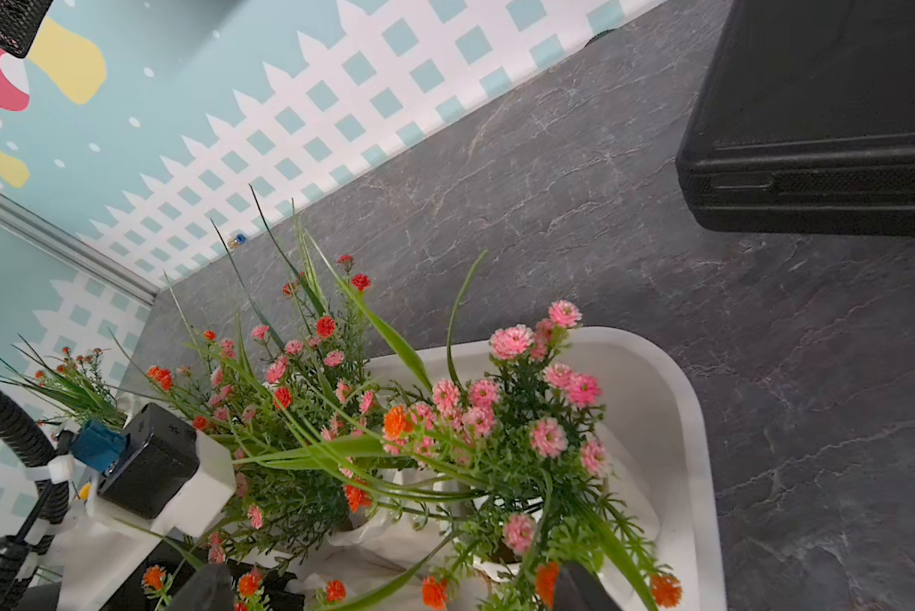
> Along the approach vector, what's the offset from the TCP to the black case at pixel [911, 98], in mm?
167 mm.
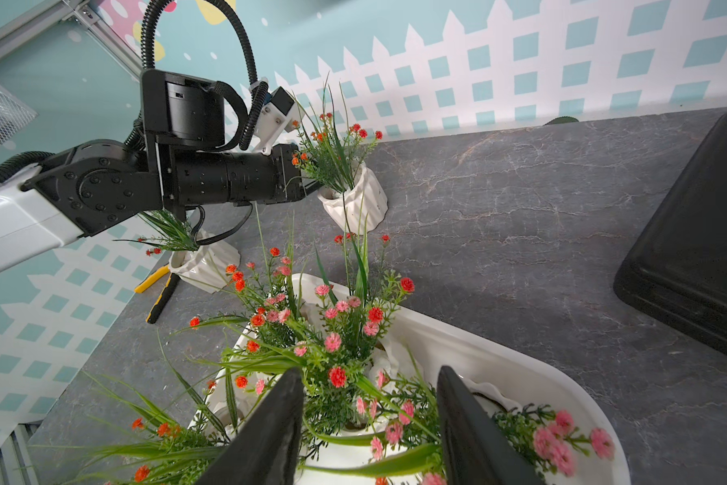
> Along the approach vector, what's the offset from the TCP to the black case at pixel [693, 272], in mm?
101 mm.
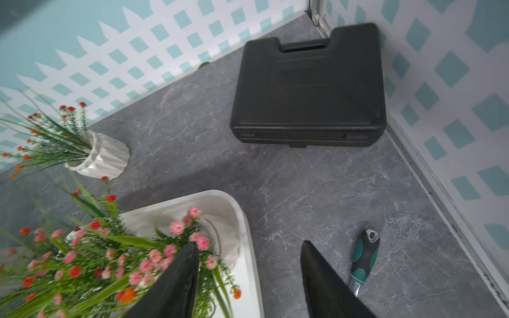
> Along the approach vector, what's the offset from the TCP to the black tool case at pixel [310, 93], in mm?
226 mm.
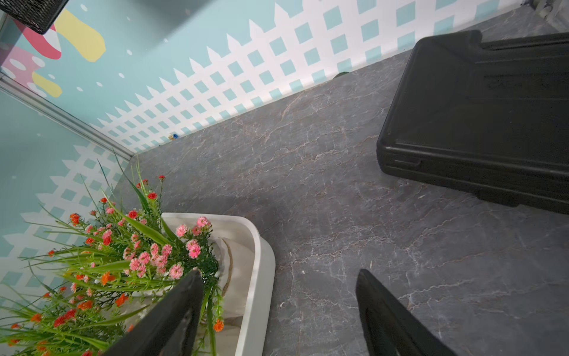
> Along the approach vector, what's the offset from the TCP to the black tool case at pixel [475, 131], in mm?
127 mm.
